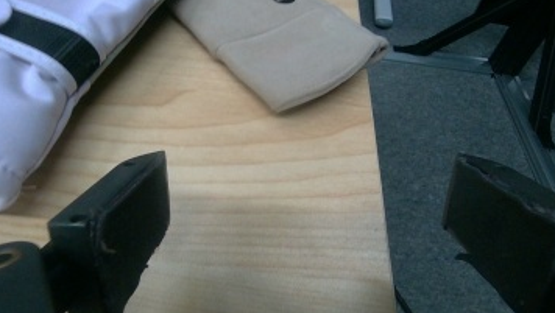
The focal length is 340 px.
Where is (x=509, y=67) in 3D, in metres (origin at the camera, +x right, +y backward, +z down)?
(0.769, -1.129, -0.296)

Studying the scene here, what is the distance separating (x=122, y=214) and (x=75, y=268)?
0.013 meters

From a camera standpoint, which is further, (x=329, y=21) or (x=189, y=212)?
(x=329, y=21)

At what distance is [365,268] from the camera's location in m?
0.116

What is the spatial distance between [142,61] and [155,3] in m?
0.030

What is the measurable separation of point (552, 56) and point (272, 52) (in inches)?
40.66

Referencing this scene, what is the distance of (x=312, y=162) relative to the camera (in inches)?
5.62

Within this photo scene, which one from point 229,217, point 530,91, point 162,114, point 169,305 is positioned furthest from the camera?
point 530,91

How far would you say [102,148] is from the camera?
14.1cm

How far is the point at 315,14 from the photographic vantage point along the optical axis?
0.191 m

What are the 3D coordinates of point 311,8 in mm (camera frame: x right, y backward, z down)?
(19, -196, -86)

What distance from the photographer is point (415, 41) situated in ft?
4.235

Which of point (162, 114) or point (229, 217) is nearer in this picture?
point (229, 217)

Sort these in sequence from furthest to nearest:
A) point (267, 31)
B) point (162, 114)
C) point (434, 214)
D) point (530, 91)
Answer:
point (530, 91)
point (434, 214)
point (267, 31)
point (162, 114)

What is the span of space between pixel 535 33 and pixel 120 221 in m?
1.297

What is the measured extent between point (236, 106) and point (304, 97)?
0.033 metres

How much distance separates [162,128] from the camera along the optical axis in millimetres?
150

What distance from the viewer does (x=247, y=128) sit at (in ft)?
0.503

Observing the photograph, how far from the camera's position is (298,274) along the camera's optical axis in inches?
4.44

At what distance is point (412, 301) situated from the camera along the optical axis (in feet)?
2.313

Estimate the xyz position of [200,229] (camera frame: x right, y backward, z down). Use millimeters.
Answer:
(-28, -121, 26)

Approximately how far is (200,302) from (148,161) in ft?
0.166
